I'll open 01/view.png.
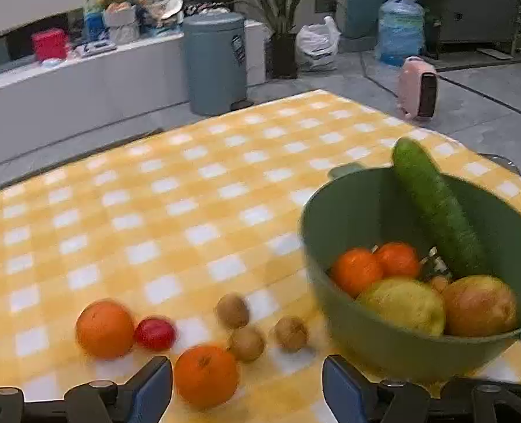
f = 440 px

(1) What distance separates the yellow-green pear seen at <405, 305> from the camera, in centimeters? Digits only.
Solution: 27
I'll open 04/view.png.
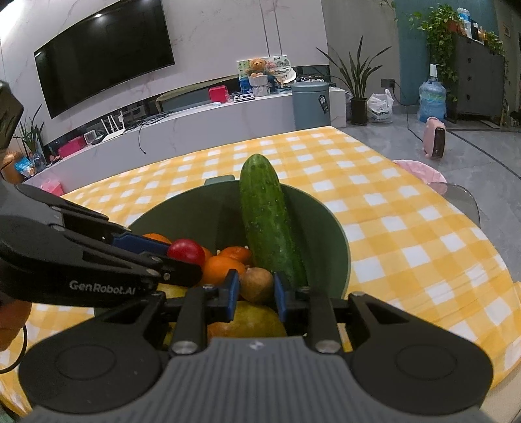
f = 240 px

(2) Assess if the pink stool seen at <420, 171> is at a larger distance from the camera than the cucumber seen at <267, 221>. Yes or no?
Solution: yes
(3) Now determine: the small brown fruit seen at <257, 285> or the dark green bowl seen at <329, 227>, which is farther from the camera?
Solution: dark green bowl
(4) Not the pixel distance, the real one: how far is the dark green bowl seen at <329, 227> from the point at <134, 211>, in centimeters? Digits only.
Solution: 34
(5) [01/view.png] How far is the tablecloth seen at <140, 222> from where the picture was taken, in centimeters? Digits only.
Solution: 45
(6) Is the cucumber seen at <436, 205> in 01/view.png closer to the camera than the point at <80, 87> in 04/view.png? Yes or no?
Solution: yes
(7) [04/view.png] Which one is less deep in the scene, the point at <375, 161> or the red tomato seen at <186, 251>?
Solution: red tomato seen at <186, 251>
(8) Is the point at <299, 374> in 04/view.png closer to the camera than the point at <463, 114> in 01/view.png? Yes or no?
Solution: yes
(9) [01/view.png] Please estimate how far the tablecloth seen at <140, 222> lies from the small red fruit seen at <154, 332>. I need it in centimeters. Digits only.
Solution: 17
